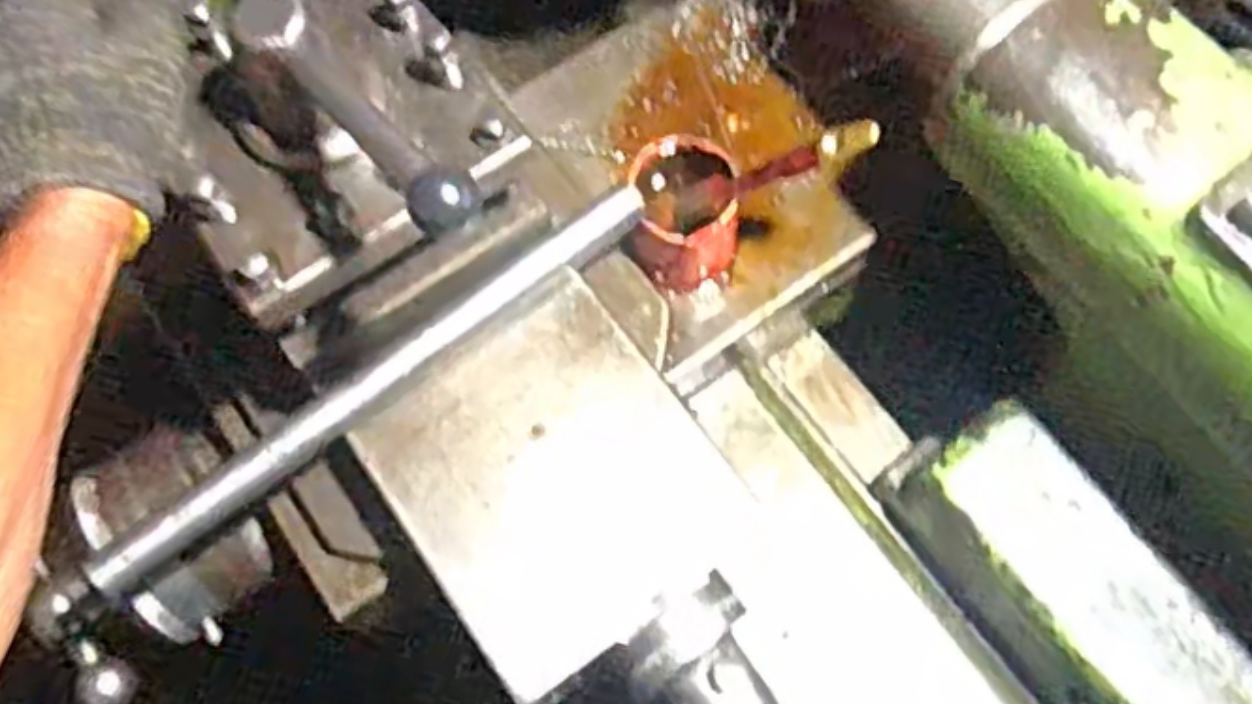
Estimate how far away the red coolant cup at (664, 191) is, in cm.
60.9
